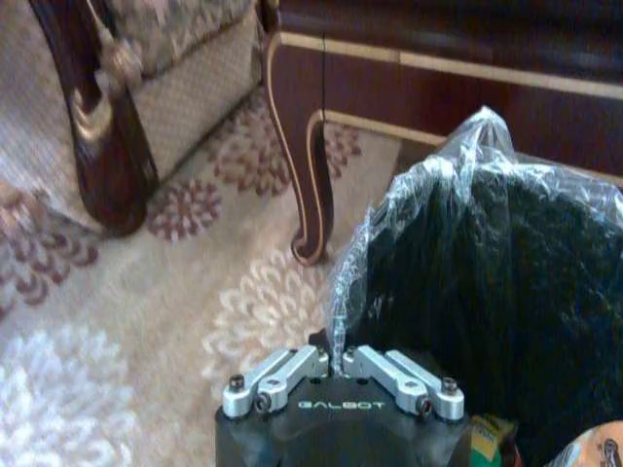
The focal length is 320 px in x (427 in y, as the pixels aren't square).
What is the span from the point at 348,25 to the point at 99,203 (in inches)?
29.73

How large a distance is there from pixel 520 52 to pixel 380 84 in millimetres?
209

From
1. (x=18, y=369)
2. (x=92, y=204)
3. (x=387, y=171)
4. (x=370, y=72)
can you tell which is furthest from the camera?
(x=387, y=171)

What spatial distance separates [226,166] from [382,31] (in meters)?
0.743

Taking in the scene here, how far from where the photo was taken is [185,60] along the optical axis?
93.1 cm

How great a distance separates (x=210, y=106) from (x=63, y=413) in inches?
30.92

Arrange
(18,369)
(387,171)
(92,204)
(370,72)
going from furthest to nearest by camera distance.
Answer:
1. (387,171)
2. (92,204)
3. (18,369)
4. (370,72)

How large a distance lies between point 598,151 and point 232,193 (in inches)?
35.10

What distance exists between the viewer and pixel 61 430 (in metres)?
0.625

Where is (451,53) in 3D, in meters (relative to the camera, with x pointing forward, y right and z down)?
(0.485, 0.209, -0.211)

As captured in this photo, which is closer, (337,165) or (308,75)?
(308,75)

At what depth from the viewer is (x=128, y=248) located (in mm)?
903

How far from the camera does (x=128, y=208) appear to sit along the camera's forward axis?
91.2cm

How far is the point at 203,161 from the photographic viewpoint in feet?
3.709

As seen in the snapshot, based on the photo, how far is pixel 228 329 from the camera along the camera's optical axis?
740 millimetres

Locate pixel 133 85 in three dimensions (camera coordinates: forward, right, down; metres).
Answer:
(0.804, -0.465, -0.290)

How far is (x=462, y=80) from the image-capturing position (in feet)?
1.638

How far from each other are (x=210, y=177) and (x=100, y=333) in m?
0.490

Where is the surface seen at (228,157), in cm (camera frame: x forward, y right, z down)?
(114.8, -31.7, -21.6)

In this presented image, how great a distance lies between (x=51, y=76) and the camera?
70.9cm

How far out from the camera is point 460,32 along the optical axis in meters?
0.466

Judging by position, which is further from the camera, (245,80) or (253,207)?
(245,80)
